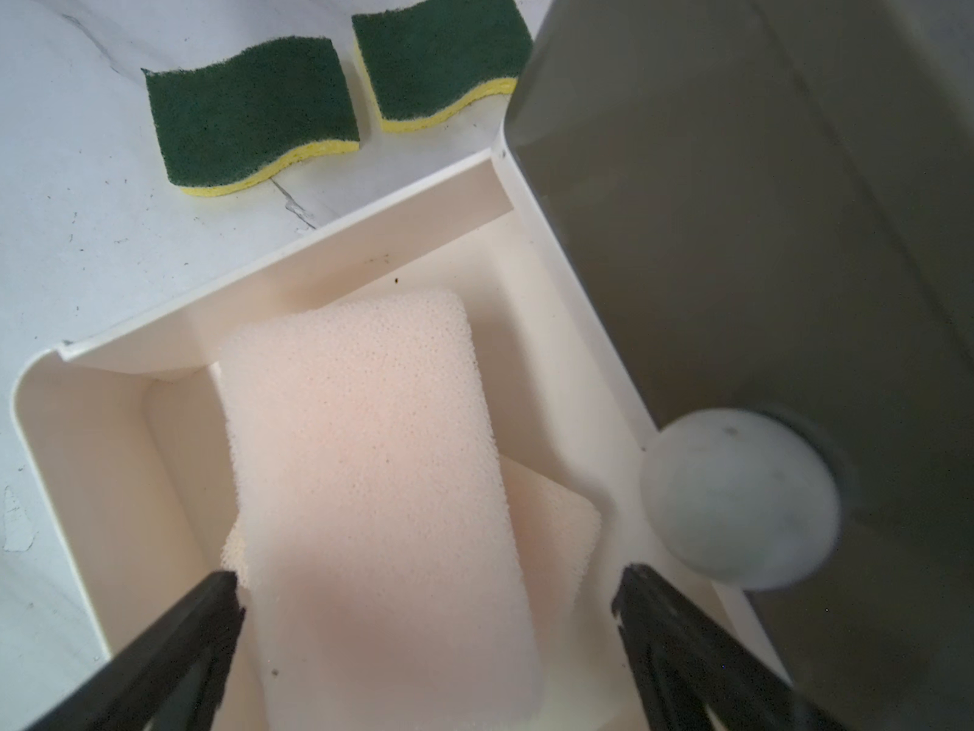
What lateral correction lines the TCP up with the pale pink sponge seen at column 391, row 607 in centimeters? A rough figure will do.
1 centimeter to the left or so.
